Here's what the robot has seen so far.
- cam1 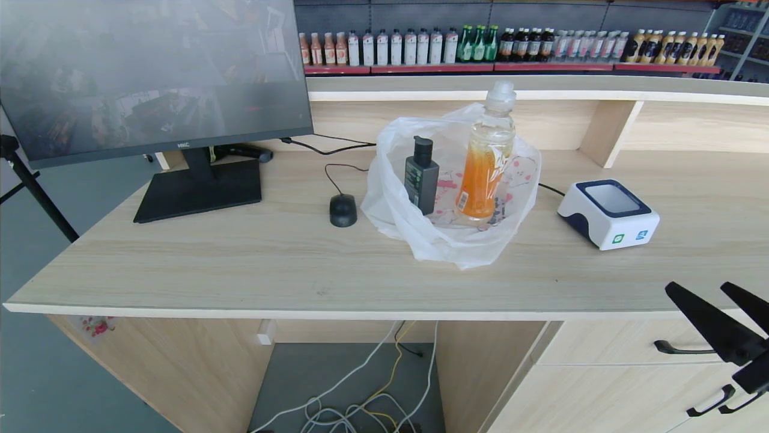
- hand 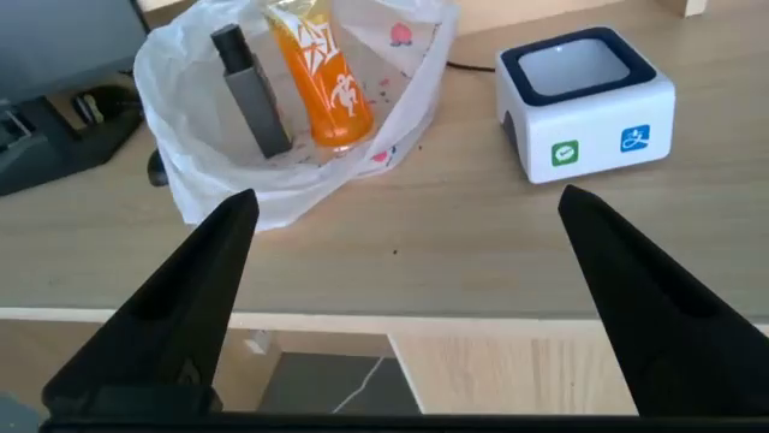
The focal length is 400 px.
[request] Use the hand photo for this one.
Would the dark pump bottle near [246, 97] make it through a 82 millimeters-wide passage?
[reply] Yep.
